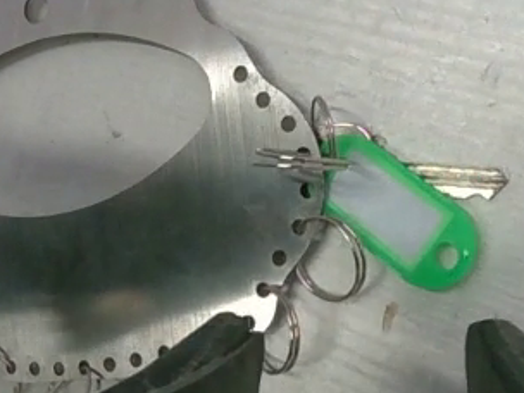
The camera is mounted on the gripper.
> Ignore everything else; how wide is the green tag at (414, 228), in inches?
0.9 in
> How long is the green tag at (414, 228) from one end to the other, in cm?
4.3 cm
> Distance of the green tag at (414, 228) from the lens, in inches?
7.2 in
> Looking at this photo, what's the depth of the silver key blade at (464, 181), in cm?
18.0 cm
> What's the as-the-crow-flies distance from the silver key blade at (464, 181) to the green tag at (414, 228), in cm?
1.6 cm
